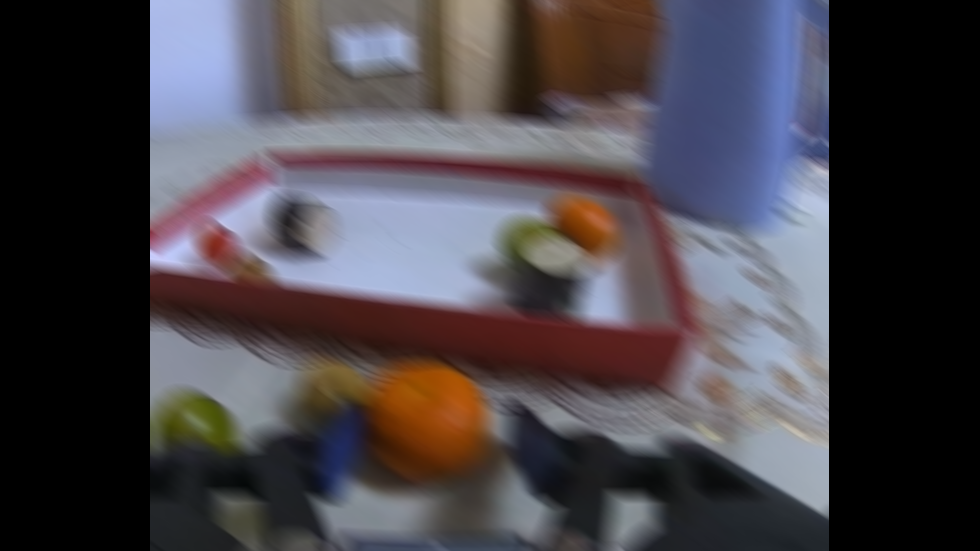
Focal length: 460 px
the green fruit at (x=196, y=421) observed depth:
135mm.
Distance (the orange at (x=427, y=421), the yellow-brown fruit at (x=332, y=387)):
53mm.
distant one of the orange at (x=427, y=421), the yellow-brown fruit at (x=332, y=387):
The yellow-brown fruit.
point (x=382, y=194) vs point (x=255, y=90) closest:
Point (x=382, y=194).
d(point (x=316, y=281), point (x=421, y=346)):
98mm.
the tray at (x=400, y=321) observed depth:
202mm.
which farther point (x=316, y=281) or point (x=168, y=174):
Point (x=168, y=174).
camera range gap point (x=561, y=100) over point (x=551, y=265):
952mm.
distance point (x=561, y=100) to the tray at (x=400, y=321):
1111mm.
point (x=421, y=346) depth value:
210mm.
